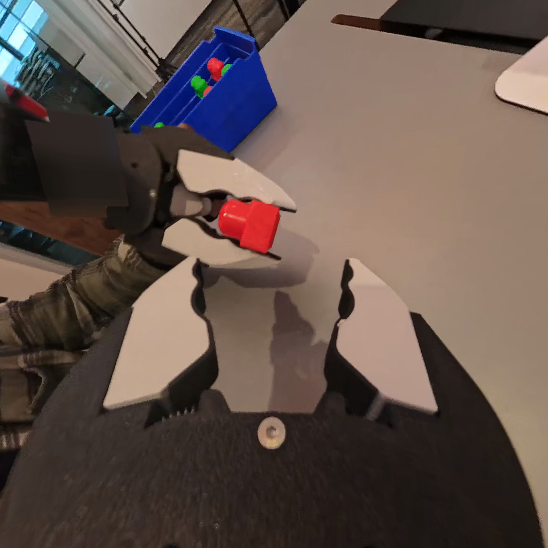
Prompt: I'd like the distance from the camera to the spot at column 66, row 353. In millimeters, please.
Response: 359 mm.

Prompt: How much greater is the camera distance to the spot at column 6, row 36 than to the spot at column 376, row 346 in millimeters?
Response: 2818 mm.

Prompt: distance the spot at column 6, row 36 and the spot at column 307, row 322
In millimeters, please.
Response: 5264 mm.

